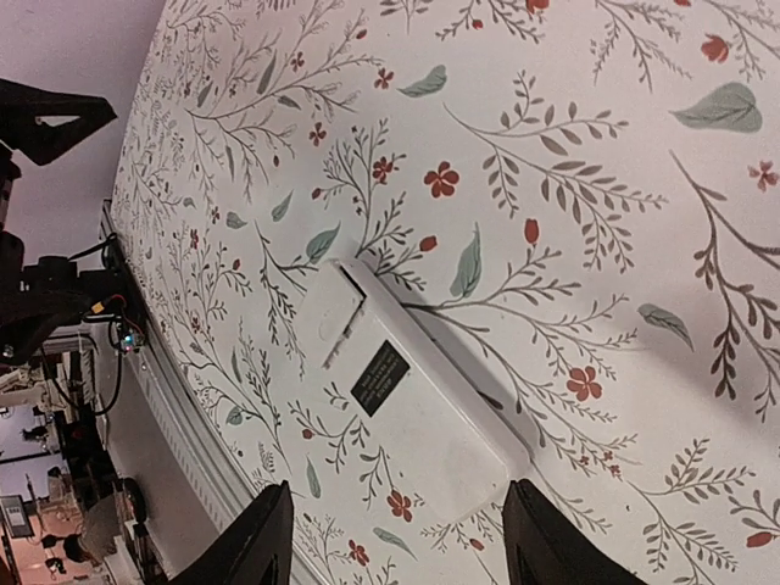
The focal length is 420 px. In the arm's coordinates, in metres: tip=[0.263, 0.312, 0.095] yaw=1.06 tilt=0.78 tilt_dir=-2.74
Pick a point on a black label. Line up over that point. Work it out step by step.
Black label: pixel (385, 371)
Going straight down, the gripper lands at: (524, 417)
Gap right in the image ≈ -0.058 m
Gap up in the image ≈ 0.018 m
Image right, in the arm's axes = (cos(yaw), sin(yaw)) = (cos(1.06), sin(1.06)) = (0.489, 0.872)
Image up, in the arm's axes = (-sin(yaw), cos(yaw)) = (-0.872, 0.489)
Move = gap right * image right + gap up * image up = -0.058 * (0.489, 0.872) + 0.018 * (-0.872, 0.489) = (-0.044, -0.042) m
New position = tip + move = (0.263, 0.312) + (-0.044, -0.042) = (0.219, 0.270) m
Length of the move = sqrt((-0.044)^2 + (-0.042)^2) = 0.061 m
Lined up before the move (within 0.02 m)? 0.061 >= 0.02, so no
